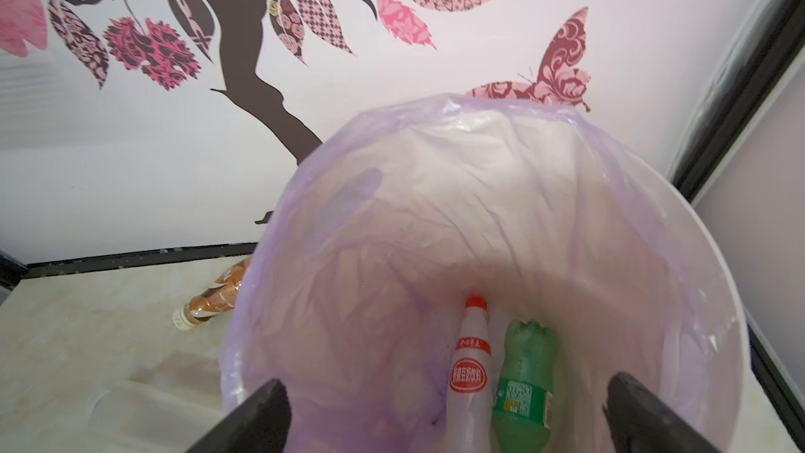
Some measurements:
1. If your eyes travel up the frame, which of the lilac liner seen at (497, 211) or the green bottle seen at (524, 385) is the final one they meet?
the lilac liner
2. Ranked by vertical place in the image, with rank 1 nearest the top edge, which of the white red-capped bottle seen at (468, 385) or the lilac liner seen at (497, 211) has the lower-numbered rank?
the lilac liner
